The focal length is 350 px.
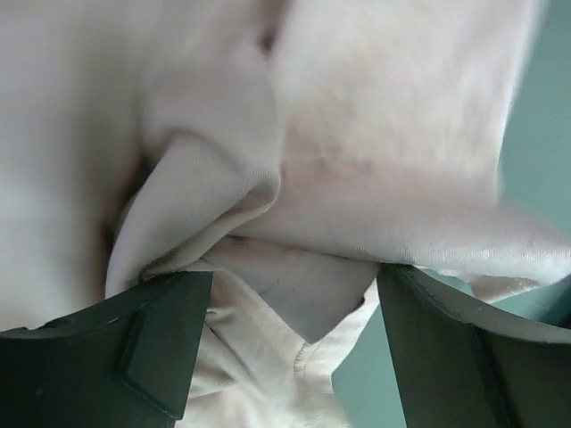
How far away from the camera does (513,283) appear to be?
147mm

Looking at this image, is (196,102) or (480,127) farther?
(480,127)

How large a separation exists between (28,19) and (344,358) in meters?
0.193

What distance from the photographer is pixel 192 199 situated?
10.1 cm

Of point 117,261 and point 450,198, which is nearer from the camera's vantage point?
point 117,261

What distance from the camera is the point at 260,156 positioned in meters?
0.104

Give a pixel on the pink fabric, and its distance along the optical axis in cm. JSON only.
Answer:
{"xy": [375, 160], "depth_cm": 12.6}

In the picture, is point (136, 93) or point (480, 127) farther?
point (480, 127)

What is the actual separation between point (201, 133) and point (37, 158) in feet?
0.185

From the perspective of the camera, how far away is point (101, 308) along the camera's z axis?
0.282 ft

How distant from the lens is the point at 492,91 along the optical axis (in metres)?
0.127

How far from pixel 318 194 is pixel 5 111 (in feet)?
0.332

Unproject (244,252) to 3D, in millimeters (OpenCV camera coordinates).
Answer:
(-16, 13, 122)

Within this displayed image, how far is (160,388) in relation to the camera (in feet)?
0.312

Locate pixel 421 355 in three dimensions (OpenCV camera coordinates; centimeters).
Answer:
(3.7, 3.9, 9.6)

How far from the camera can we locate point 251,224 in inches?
4.62

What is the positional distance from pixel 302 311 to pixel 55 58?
11.3 cm

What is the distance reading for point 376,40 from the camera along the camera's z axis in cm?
11.2
